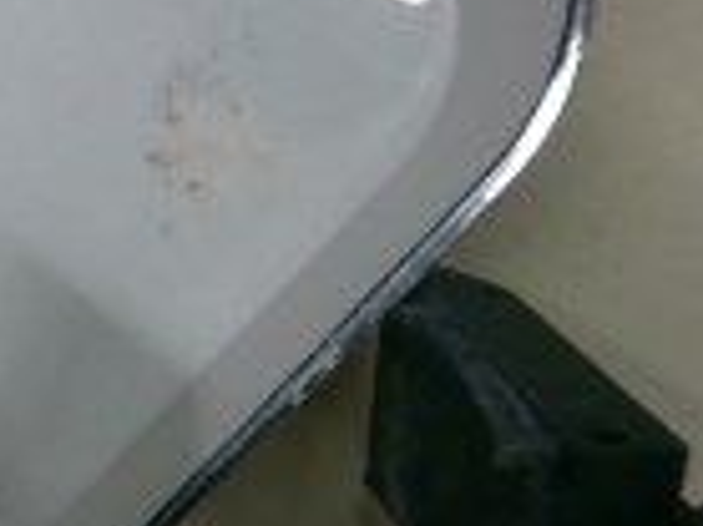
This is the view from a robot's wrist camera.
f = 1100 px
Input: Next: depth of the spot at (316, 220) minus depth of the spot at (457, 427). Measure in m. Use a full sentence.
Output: The camera's distance to the spot at (316, 220) is greater than its distance to the spot at (457, 427) by 0.037 m.
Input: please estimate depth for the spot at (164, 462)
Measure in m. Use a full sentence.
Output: Measured from the camera, the spot at (164, 462) is 0.112 m away.
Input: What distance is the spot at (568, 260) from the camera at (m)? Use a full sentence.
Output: The distance between the camera and the spot at (568, 260) comes out to 0.118 m.
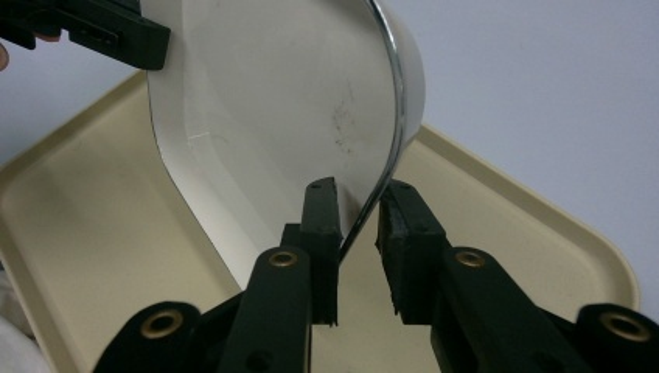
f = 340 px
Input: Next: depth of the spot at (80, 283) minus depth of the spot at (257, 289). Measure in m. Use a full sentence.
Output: The camera's distance to the spot at (80, 283) is greater than its distance to the spot at (257, 289) by 0.163 m.
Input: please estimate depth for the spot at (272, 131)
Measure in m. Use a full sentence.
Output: Measured from the camera, the spot at (272, 131) is 0.146 m away.
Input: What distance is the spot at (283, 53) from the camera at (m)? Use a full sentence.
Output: The distance between the camera and the spot at (283, 53) comes out to 0.127 m.
